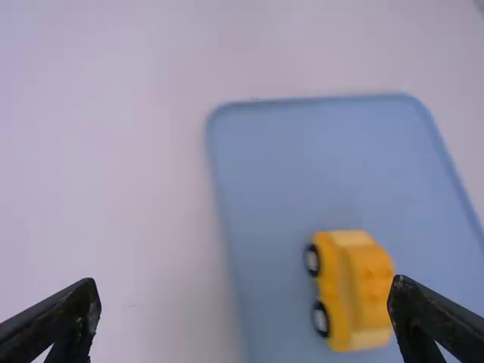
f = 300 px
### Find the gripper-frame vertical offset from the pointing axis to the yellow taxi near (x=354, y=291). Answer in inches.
Down: 3.7 inches

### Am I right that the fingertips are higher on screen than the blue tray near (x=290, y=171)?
Nope

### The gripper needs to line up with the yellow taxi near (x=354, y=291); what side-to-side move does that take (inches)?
Right: 3.2 inches

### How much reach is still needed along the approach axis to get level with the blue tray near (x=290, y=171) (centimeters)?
20.5 centimeters

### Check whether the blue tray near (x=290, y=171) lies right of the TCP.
Yep

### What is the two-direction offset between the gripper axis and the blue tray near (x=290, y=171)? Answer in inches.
Right: 1.8 inches; down: 1.8 inches

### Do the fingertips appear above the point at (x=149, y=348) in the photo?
Yep

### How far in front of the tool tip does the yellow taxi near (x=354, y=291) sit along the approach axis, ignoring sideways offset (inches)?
3.6 inches

